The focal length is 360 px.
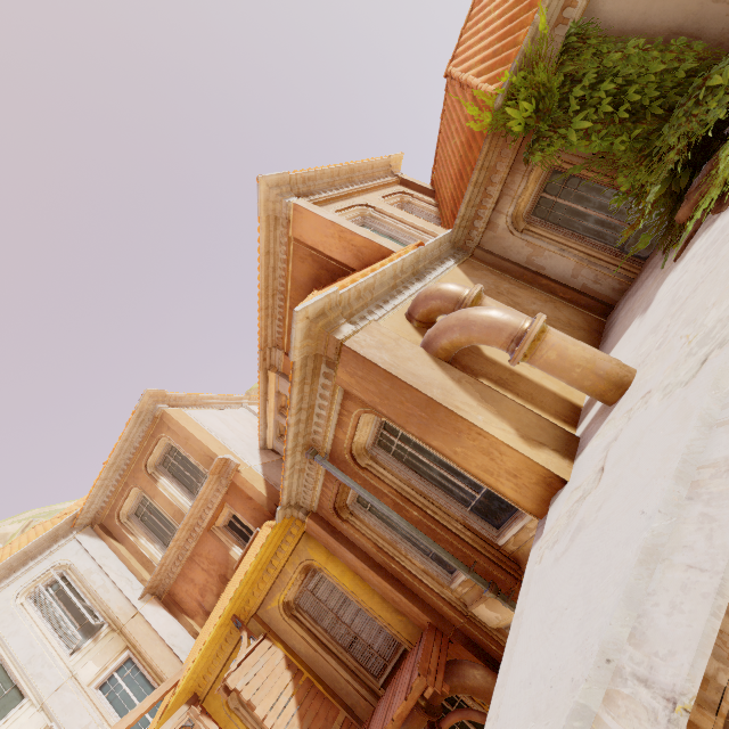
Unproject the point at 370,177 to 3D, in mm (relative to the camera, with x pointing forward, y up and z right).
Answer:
(11219, 5767, 193)

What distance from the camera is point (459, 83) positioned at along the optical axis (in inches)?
337

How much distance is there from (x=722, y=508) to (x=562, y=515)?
191 cm

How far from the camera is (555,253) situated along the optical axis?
783cm

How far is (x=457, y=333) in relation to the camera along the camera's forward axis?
16.0 feet

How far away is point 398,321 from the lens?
609cm

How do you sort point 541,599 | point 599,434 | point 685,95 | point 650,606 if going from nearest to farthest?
1. point 650,606
2. point 541,599
3. point 599,434
4. point 685,95

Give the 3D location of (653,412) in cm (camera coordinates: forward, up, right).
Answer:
(313, -42, 248)

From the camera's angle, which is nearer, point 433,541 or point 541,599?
point 541,599

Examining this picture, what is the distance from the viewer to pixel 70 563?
13.0 m

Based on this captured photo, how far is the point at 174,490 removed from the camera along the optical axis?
43.5 feet

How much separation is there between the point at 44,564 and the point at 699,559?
58.9ft

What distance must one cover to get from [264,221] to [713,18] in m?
8.56

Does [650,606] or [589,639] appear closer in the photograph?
[650,606]

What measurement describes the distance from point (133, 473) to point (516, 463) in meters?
14.4

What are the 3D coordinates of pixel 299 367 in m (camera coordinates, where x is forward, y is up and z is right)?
(5.50, -0.04, -0.99)

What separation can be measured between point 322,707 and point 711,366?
1003 cm

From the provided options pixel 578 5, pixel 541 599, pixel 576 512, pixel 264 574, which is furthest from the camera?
pixel 264 574

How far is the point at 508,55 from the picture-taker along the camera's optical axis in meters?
6.48

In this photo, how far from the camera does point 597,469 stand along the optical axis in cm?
354

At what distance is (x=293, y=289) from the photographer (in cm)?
1000

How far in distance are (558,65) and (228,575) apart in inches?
621
